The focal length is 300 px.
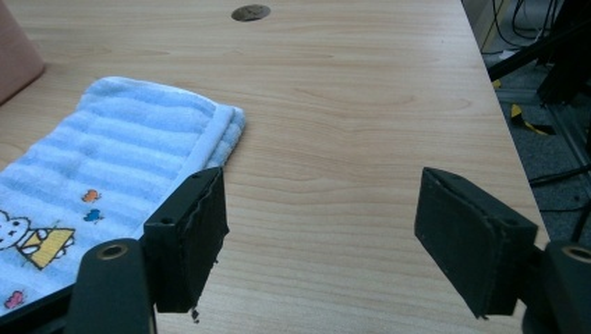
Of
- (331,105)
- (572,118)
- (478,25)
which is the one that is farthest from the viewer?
(478,25)

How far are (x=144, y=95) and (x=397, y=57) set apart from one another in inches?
8.77

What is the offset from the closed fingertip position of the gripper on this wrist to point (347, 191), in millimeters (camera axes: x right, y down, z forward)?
(24, 9, 76)

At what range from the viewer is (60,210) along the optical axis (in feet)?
0.57

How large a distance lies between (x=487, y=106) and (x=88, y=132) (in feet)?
0.97

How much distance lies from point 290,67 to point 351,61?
0.190ft

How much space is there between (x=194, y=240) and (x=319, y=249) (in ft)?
0.34

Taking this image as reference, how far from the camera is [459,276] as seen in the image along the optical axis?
0.254 ft

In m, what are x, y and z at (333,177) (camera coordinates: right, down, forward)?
(0.025, 0.007, 0.196)

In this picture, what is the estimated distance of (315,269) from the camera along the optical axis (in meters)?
0.16

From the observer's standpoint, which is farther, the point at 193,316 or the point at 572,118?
the point at 572,118

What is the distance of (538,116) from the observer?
1.06m

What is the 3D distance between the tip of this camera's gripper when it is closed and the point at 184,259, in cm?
5.8

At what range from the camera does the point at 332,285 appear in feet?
0.50

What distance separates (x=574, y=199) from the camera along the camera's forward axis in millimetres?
869

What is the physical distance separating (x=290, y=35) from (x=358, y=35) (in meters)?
0.07

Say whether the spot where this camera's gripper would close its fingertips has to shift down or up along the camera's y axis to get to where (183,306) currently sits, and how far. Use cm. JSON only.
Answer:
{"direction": "down", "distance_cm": 2.6}

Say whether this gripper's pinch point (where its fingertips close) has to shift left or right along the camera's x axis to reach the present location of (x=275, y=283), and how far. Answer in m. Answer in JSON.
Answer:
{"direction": "left", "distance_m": 0.019}

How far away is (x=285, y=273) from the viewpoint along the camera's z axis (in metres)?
0.16

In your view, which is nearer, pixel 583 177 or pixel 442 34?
pixel 442 34

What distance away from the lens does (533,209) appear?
0.561 ft

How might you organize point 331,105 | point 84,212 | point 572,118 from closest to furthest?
point 84,212 < point 331,105 < point 572,118

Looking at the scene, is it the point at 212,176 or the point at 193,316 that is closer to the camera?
the point at 212,176

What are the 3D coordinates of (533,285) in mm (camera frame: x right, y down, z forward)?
(50, 25, 63)

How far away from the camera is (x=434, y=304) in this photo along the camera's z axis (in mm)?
143

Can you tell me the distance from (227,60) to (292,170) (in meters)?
0.16

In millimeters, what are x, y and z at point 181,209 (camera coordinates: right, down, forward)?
(-27, 10, 72)
